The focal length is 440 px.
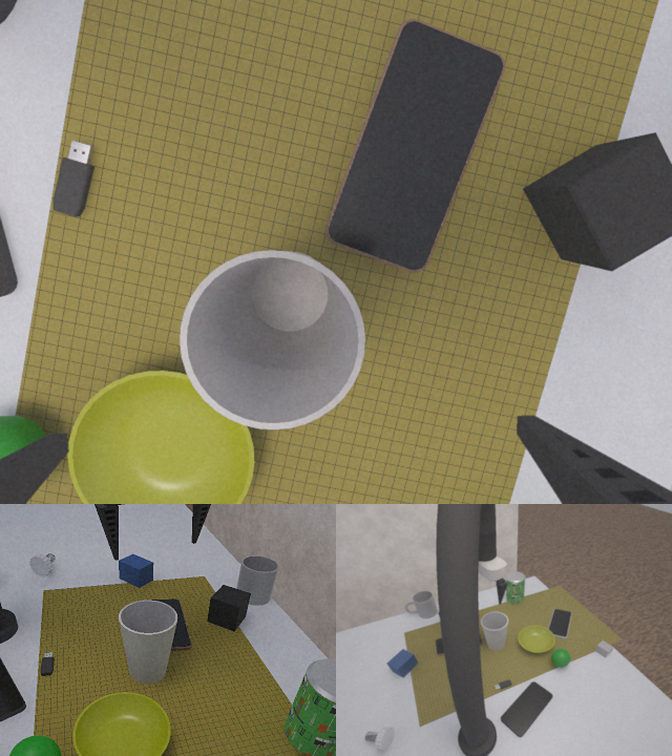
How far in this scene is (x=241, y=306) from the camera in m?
0.27

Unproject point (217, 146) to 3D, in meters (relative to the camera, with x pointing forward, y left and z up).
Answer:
(0.288, 0.078, 0.069)

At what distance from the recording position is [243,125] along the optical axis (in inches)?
11.29

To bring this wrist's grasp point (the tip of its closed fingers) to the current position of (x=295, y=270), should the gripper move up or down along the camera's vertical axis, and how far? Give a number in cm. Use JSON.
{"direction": "up", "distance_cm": 3.0}

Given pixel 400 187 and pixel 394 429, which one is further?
pixel 394 429

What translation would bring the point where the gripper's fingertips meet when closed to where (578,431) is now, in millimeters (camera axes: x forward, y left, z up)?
(216, -188, -88)

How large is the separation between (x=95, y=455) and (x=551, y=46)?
0.41 metres

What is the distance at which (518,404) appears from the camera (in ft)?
1.03

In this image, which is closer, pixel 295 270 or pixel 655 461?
pixel 295 270

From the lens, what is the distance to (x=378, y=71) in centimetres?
28.6

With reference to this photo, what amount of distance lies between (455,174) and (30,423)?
0.32m

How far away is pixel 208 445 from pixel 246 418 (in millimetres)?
133

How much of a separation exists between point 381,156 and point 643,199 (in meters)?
0.15

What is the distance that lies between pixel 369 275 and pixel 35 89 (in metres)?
0.25

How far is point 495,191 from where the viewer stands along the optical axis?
0.974ft

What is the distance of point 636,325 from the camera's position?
0.31 metres

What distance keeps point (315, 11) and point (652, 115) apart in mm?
236

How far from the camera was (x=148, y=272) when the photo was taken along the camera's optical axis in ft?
0.97

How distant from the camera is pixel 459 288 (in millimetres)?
304

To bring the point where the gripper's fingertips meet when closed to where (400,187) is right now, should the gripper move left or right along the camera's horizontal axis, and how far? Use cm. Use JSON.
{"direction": "right", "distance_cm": 5.2}

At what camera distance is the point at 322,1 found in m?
0.28

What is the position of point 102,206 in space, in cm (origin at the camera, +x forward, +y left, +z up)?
(29.0, 15.5, 3.0)

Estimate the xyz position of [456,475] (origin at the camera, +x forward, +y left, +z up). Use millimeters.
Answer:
(319, -88, -163)

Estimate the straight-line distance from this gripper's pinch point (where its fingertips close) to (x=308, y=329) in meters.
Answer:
0.19
